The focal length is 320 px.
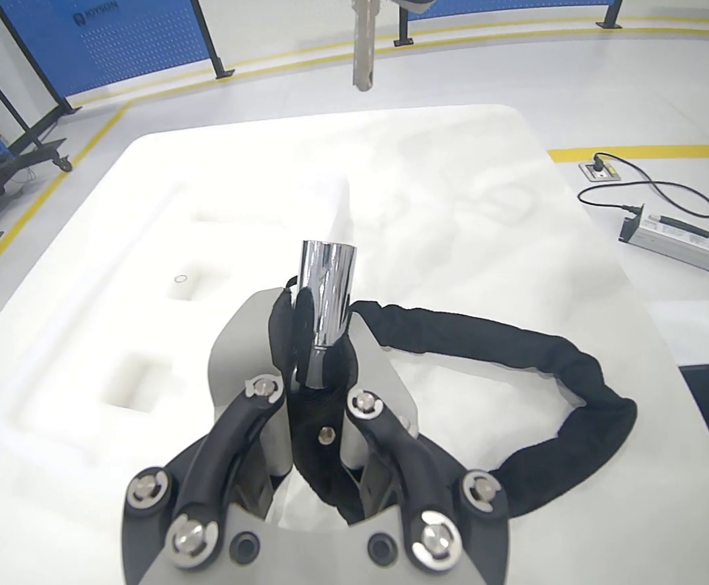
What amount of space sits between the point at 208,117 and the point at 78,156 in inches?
36.94

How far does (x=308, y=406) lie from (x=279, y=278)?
0.518ft

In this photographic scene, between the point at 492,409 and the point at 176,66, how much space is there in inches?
131.74

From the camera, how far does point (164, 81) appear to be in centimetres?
262.6

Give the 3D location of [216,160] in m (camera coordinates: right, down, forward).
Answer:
(-0.191, -0.185, 0.442)

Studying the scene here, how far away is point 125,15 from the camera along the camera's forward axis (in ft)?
7.18

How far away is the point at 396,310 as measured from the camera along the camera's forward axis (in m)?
0.24

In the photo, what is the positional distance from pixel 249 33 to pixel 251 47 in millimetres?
98

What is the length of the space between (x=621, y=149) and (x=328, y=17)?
6.980 ft

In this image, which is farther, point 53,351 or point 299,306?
point 53,351

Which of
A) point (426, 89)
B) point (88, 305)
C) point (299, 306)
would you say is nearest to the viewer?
point (299, 306)

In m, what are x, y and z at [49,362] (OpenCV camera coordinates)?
(-0.228, 0.051, 0.206)

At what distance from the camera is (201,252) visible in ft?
0.92

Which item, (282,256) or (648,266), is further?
(648,266)

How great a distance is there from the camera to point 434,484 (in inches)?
2.58

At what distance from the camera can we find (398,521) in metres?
0.06

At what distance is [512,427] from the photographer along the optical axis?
8.17 inches

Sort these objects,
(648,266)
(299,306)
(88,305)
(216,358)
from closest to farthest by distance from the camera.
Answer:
(216,358), (299,306), (88,305), (648,266)

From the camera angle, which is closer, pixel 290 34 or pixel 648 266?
pixel 648 266

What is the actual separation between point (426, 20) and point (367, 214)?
296.1cm

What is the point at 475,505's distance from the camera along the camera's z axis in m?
0.07

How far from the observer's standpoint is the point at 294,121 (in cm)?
50.1

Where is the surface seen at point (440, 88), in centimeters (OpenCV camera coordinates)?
(49.4, -117.7, 199.1)
